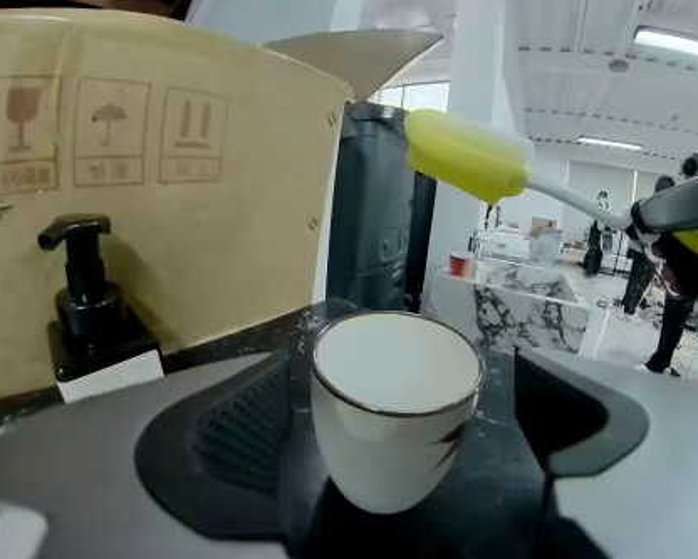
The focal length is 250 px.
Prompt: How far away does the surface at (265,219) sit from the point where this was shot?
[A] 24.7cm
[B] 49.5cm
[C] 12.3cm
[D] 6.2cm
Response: [A] 24.7cm

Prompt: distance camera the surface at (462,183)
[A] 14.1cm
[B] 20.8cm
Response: [A] 14.1cm

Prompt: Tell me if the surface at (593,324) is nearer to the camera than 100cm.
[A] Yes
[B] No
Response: [B] No

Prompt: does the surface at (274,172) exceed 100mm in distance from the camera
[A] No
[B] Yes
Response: [B] Yes

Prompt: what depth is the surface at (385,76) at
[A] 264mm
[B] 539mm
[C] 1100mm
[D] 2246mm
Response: [A] 264mm

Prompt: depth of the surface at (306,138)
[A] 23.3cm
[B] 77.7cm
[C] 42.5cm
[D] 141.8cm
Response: [A] 23.3cm

